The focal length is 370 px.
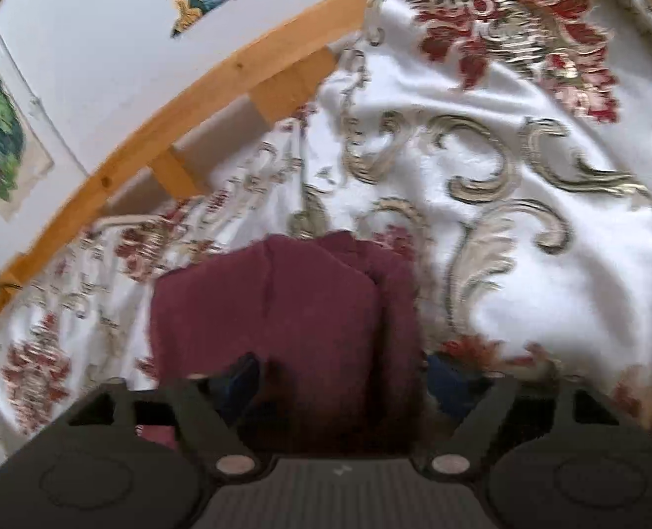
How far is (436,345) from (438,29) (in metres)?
0.201

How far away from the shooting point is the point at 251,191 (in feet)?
1.257

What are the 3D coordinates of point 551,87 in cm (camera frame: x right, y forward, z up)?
(12.6, 16.1, 10.2)

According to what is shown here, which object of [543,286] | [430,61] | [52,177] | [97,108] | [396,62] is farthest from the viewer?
[52,177]

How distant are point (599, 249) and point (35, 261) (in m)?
0.860

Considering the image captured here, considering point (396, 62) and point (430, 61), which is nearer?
point (430, 61)

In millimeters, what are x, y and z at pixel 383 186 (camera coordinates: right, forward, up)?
(37, 230, 50)

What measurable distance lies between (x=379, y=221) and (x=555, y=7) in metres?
0.204

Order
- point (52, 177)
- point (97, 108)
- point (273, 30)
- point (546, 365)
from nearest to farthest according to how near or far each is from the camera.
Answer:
point (546, 365), point (273, 30), point (97, 108), point (52, 177)

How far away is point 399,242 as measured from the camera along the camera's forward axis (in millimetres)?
207

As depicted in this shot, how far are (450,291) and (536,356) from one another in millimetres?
53

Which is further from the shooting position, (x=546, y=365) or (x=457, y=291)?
(x=457, y=291)

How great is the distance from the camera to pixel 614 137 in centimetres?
14.0

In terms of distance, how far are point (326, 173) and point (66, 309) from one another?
46.3 cm

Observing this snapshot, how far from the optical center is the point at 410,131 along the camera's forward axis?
0.712 ft

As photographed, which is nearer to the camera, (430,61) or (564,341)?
(564,341)

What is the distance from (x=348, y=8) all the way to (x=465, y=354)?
16.45 inches

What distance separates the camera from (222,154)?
1.676 ft

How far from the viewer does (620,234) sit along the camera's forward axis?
106 mm

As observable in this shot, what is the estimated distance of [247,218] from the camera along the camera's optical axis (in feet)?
1.157

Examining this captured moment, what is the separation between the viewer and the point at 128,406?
7.1 centimetres

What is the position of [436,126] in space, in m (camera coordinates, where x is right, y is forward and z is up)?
(0.065, 0.199, 0.082)

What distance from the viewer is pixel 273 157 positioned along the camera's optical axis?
1.283 feet
